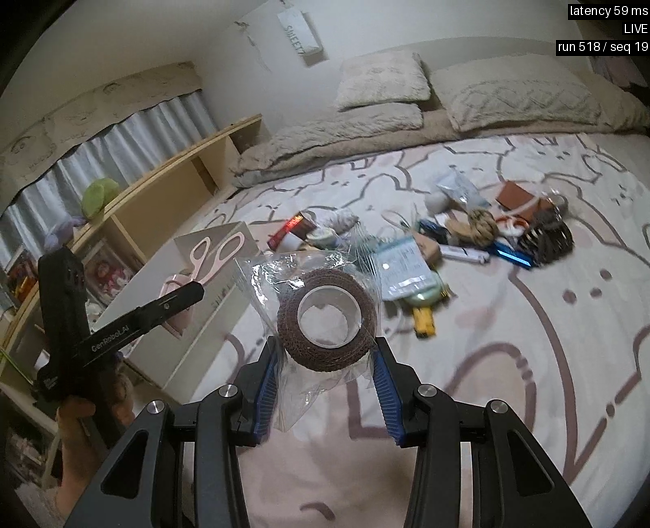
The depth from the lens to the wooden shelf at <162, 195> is 0.95 metres.
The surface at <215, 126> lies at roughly 1.26 metres from the camera.
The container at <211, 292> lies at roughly 0.35 metres from the camera.
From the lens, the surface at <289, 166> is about 0.90 metres away.
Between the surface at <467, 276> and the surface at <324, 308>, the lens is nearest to the surface at <324, 308>.
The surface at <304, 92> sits 1.05 metres from the camera.
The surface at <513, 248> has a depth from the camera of 0.26 metres.
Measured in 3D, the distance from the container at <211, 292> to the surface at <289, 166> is 0.72 metres.
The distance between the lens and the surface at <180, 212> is 1.05 metres.
